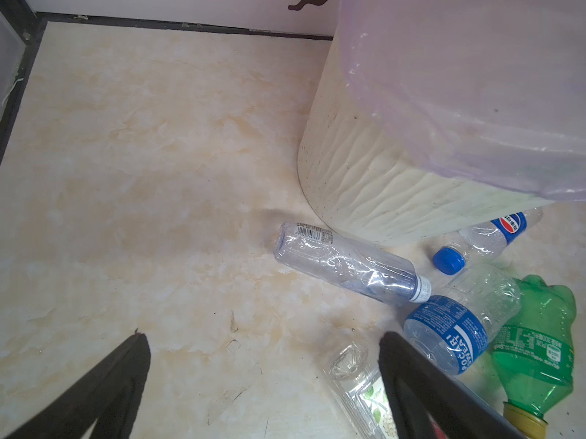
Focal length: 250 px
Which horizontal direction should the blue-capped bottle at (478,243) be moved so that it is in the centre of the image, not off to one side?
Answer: left
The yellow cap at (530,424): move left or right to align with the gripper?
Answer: left
